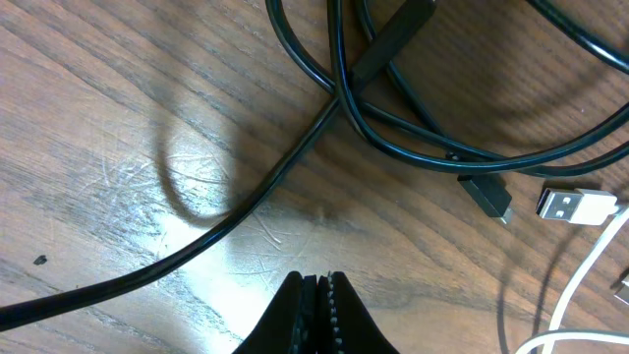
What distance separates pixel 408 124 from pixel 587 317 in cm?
12.9

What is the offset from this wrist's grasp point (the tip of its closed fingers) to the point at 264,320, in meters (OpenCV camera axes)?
(-0.010, -0.005, -0.030)

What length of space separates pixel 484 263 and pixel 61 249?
162mm

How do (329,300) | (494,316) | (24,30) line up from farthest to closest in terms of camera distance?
(494,316) > (24,30) > (329,300)

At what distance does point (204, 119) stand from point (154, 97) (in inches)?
0.67

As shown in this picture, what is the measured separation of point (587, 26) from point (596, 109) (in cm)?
3.1

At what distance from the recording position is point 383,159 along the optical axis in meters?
0.117

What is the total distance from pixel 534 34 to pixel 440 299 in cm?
10.7

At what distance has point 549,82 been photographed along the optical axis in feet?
0.381

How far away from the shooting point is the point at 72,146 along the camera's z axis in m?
0.105

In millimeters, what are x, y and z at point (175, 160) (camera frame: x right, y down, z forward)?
(-48, -6, 109)

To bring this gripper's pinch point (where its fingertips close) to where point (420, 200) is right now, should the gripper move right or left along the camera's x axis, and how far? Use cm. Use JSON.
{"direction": "right", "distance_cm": 4.1}

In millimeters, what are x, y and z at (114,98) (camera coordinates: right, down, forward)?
(-66, -25, 103)

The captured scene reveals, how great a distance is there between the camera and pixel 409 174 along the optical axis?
0.119 m

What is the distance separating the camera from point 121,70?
0.331 feet

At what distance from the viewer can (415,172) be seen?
0.392 ft

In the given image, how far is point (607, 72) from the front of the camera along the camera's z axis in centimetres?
11.8

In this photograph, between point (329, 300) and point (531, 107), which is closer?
point (329, 300)

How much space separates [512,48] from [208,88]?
106 millimetres

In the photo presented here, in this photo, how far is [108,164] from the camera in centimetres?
10.7

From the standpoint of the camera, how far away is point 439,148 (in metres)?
0.117

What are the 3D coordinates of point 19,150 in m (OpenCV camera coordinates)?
(-0.097, -0.009, 0.103)

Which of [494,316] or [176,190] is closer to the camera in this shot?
[176,190]

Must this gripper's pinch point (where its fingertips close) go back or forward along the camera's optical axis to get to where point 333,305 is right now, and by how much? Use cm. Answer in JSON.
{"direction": "back", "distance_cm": 2.3}

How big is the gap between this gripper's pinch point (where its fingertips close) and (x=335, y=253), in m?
0.030

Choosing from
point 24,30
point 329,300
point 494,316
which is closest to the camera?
point 329,300
